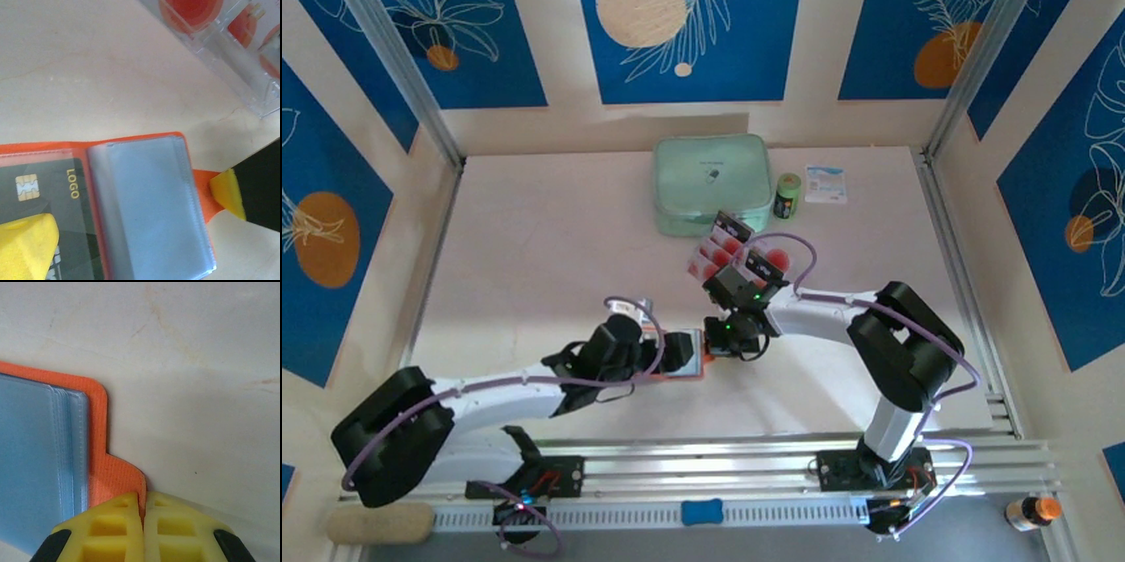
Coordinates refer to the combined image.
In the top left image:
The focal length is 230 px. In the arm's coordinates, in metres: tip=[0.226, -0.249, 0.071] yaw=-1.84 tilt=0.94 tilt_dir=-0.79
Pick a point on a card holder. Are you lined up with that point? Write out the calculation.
Card holder: pixel (142, 204)
Spot straight below the gripper: (125, 223)
Gap right in the picture ≈ 0.011 m
Gap up in the picture ≈ 0.010 m
Picture right, in the arm's axes = (cos(yaw), sin(yaw)) = (cos(-1.84), sin(-1.84)) = (-0.266, -0.964)
Picture up, in the arm's axes = (-sin(yaw), cos(yaw)) = (0.964, -0.266)
Move = gap right * picture right + gap up * picture up = 0.011 * (-0.266, -0.964) + 0.010 * (0.964, -0.266) = (0.007, -0.013) m
Target = tip + move = (0.226, -0.249) + (0.007, -0.013) = (0.233, -0.262) m
Distance to move = sqrt(0.007^2 + (-0.013)^2) = 0.015 m
Lined up (within 0.02 m)? 0.015 < 0.02, so yes
